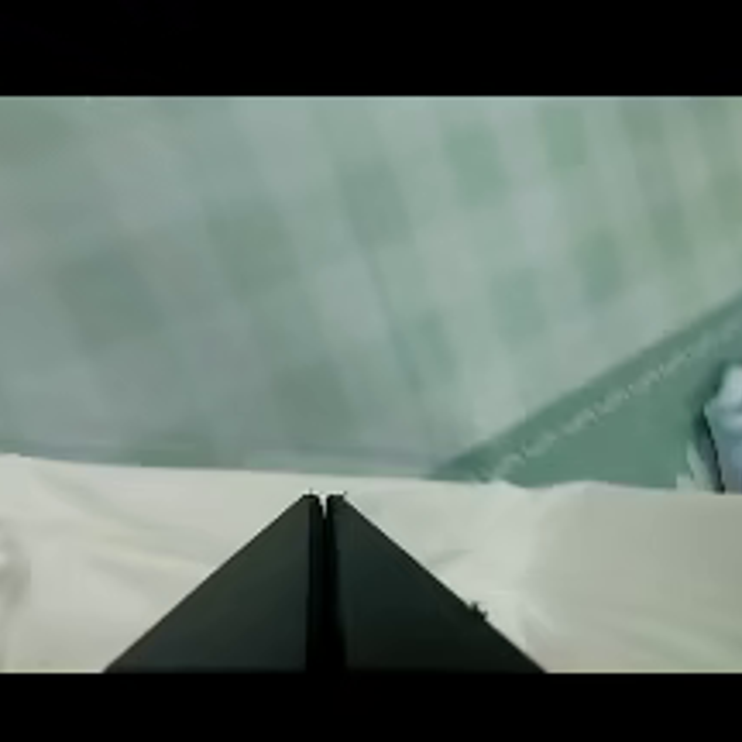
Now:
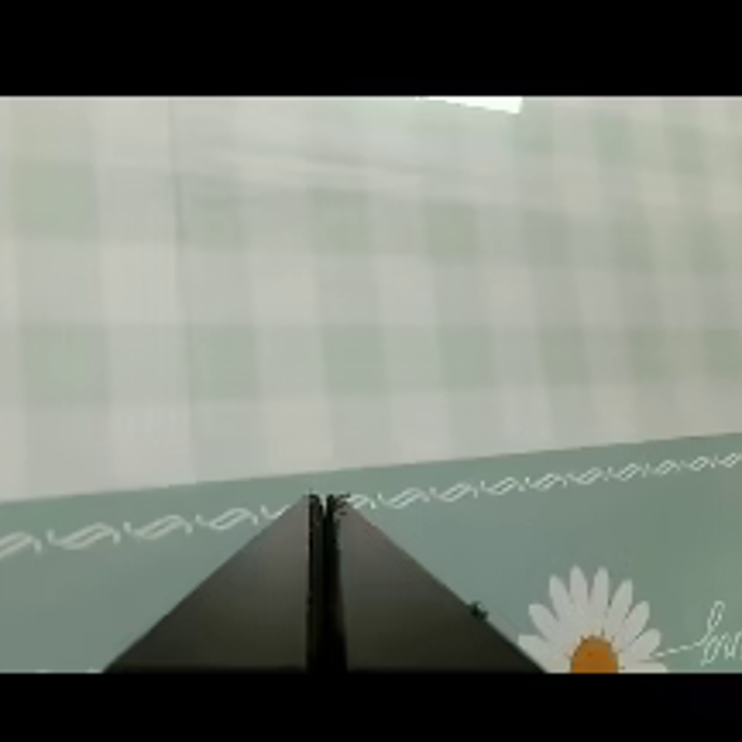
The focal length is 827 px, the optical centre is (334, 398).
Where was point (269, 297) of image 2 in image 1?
out of view
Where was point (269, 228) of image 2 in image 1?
out of view
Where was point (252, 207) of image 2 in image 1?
out of view
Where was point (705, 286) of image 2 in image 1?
[468, 215]
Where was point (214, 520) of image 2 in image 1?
out of view
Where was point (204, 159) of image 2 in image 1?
out of view
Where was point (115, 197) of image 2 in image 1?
out of view
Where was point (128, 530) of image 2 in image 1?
out of view
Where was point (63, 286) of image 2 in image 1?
out of view
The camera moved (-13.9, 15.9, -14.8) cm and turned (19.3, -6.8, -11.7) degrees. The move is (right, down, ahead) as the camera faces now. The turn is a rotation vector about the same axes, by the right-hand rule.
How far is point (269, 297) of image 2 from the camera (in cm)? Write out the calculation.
Match in image 1: out of view, so can't triangulate
Estimated depth ≈ 43.6 cm
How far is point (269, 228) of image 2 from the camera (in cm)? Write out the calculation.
Match in image 1: out of view, so can't triangulate
Estimated depth ≈ 44.3 cm
